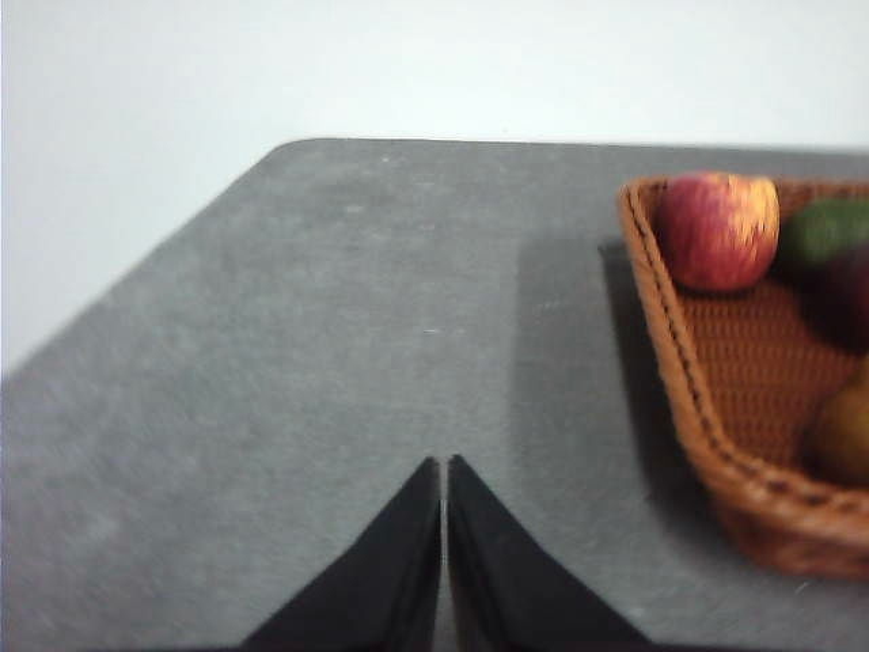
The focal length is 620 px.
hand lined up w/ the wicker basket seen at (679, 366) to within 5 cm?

no

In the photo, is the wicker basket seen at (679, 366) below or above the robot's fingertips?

above

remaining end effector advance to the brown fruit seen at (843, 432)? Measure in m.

0.11 m

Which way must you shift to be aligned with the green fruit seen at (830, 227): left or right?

right

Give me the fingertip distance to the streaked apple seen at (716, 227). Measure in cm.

29 cm

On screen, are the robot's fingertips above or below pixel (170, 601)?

above

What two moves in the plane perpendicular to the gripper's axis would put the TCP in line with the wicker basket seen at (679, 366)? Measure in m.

0.09 m right; 0.03 m down

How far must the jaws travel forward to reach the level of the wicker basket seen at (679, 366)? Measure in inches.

5 in

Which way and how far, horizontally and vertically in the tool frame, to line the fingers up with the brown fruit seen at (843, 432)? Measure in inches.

6 in right; 2 in down

